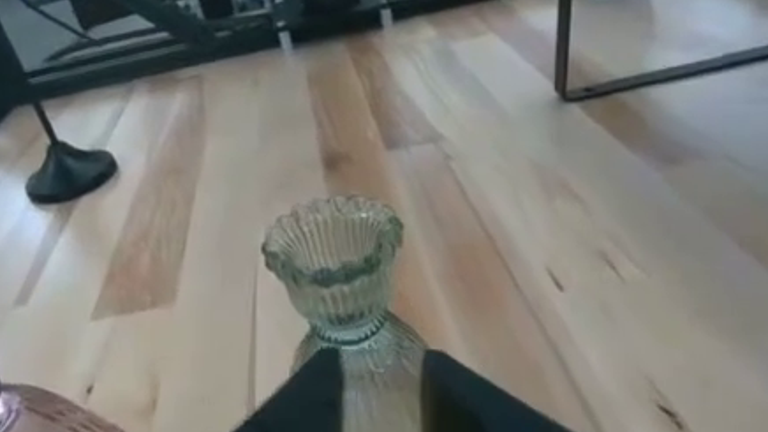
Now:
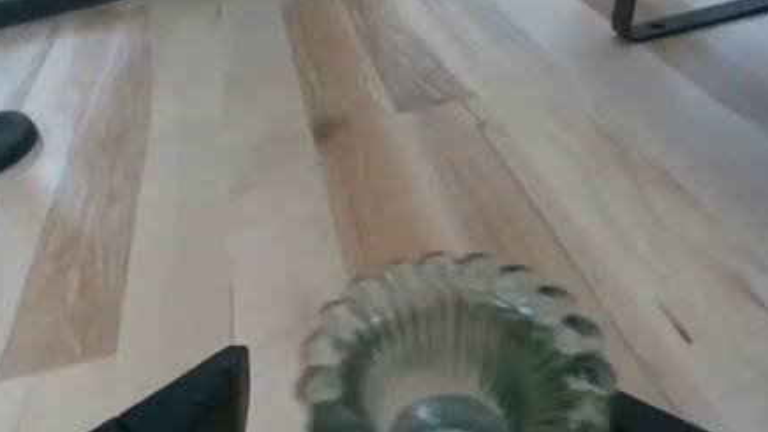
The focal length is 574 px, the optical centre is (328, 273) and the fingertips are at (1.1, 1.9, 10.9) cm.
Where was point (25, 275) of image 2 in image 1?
[111, 256]
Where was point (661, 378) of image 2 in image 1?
[538, 310]
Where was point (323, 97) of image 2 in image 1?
[333, 140]
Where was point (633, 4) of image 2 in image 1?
[566, 73]
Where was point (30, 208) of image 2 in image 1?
[113, 214]
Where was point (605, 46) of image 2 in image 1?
[547, 104]
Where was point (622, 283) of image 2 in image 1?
[525, 255]
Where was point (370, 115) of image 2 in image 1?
[367, 152]
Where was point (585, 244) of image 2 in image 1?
[504, 231]
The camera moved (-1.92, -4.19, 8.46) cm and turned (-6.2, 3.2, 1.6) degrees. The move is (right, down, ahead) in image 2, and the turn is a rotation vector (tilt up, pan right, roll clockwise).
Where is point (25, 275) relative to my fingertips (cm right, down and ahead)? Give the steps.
In image 1: (111, 256)
Lens distortion: small
Corrected for the turn = (111, 256) rotated by (6.2, -3.2, -1.6) degrees = (70, 199)
Disparity in y = 199 - 275 = -76 px
Pixels from centre = 199 - 273 = -74 px
Depth = (focal length * move down - pixels from centre * move ahead) / disparity = (574 * (-4.19) - (-74) * 8.46) / (-76) = (-2405.06 - (-626.04)) / (-76) = -1779.02 / (-76) = 23.4 cm
Right of the camera = (x - centre x) * depth / focal length = (25 - 328) * 23.4 / 574 = -12.4 cm
Down from the camera = (y - centre y) * depth / focal length = (275 - 273) * 23.4 / 574 = 0.1 cm
Offset = (right, down, depth) - fingertips = (-12.4, 0.1, 23.4) - (1.1, 1.9, 10.9) = (-13.5, -1.8, 12.5) cm
Between the fingers? no
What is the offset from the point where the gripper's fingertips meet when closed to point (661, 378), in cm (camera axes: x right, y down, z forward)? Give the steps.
In image 1: (538, 310)
Lens distortion: small
Corrected for the turn = (538, 310) rotated by (6.2, -3.2, -1.6) degrees = (502, 242)
Disparity in x = 502 - 661 = -159 px
Pixels from centre = 502 - 328 = 174 px
Depth = (focal length * move right - pixels from centre * move ahead) / disparity = (574 * (-1.92) - 174 * 8.46) / (-159) = (-1102.08 - 1472.04) / (-159) = -2574.12 / (-159) = 16.2 cm
Right of the camera = (x - centre x) * depth / focal length = (661 - 328) * 16.2 / 574 = 9.4 cm
Down from the camera = (y - centre y) * depth / focal length = (378 - 273) * 16.2 / 574 = 3.0 cm
Offset = (right, down, depth) - fingertips = (9.4, 3.0, 16.2) - (1.1, 1.9, 10.9) = (8.3, 1.1, 5.3) cm
Between the fingers? no
